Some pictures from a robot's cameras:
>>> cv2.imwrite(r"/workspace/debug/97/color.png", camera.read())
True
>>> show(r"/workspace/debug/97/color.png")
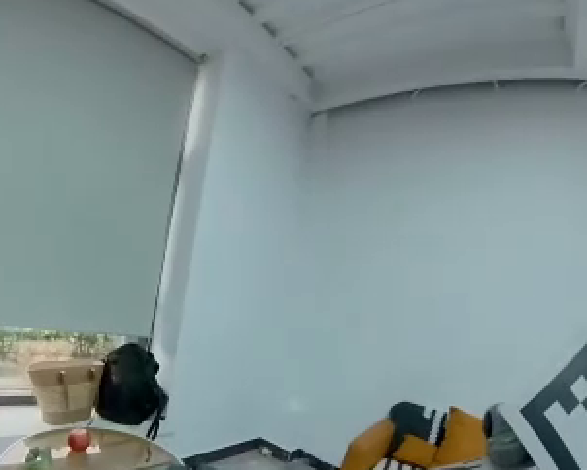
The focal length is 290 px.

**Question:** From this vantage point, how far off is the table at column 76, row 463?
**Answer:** Roughly 54 cm.

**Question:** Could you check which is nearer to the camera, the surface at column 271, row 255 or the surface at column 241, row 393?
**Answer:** The surface at column 241, row 393.

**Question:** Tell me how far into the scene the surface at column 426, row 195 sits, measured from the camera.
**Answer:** Roughly 215 cm.

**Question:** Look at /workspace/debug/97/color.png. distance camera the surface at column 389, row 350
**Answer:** Roughly 192 cm.

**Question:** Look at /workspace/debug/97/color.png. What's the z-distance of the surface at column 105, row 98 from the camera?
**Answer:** Roughly 134 cm.

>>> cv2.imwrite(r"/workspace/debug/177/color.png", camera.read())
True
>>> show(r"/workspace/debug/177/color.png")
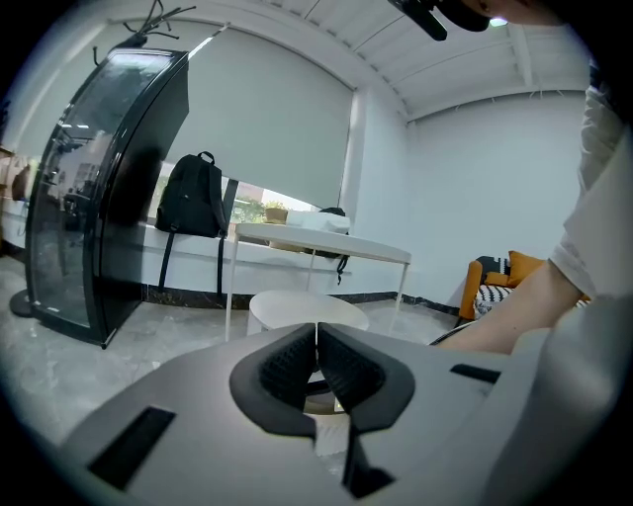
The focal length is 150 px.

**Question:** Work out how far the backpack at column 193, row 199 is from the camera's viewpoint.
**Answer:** Roughly 62 cm.

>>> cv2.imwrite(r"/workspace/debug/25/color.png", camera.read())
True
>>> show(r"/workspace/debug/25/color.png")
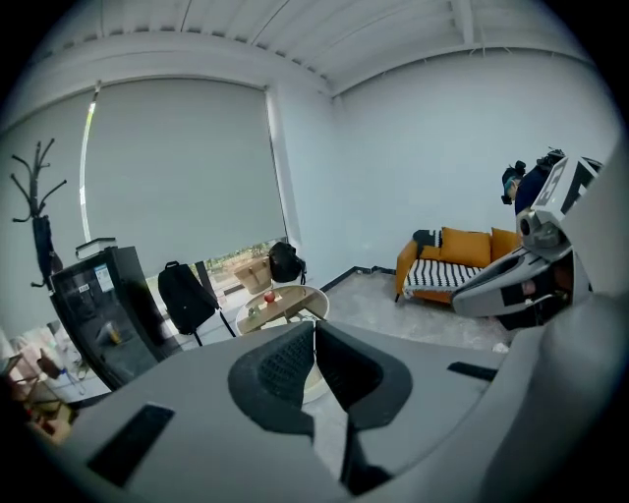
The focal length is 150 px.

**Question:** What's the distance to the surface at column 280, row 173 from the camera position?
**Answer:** Roughly 149 cm.

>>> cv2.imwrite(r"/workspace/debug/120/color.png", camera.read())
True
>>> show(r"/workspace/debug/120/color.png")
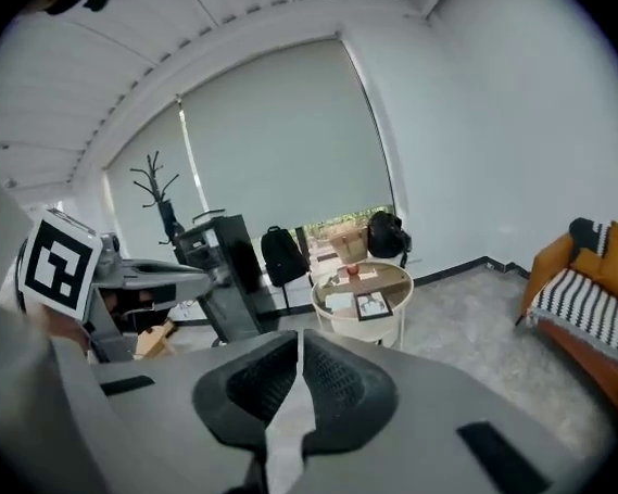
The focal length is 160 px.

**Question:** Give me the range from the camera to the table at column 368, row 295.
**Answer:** Roughly 84 cm.

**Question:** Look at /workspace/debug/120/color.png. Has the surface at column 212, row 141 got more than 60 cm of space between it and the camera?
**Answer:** Yes.

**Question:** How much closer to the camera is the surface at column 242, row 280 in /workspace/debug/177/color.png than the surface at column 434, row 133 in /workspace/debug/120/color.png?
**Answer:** 23 cm.

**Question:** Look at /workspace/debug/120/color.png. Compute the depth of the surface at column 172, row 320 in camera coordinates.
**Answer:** Roughly 167 cm.

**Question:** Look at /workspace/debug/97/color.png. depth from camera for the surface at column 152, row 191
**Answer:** Roughly 155 cm.

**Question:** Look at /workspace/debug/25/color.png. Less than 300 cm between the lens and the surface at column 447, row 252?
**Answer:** Yes.

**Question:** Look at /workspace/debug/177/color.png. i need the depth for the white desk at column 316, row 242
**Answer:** Roughly 26 cm.

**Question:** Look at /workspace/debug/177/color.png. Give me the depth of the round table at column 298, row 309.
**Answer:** Roughly 53 cm.

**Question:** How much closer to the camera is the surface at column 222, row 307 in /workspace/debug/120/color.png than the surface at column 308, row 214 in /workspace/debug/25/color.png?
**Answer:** 51 cm.

